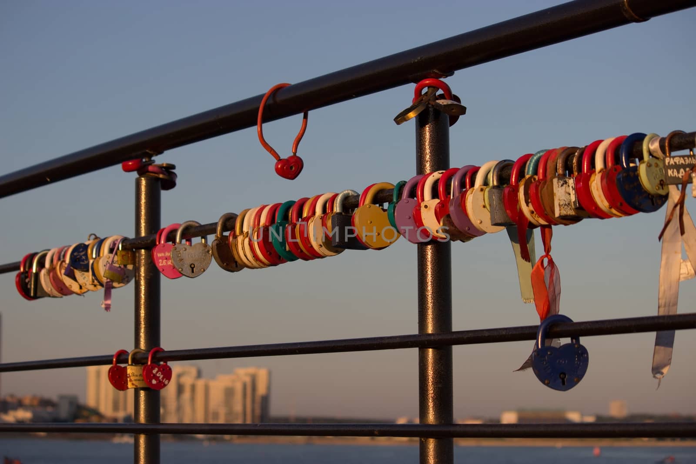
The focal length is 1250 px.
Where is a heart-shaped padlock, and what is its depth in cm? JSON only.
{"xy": [559, 358], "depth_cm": 147.5}
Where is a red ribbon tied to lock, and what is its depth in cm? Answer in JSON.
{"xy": [546, 279], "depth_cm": 157.3}
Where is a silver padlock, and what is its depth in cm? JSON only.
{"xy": [567, 185], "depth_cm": 149.7}
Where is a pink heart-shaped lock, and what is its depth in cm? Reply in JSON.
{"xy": [458, 203], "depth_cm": 160.5}
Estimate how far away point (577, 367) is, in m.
1.479
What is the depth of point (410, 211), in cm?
166.6
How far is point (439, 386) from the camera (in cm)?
162.1
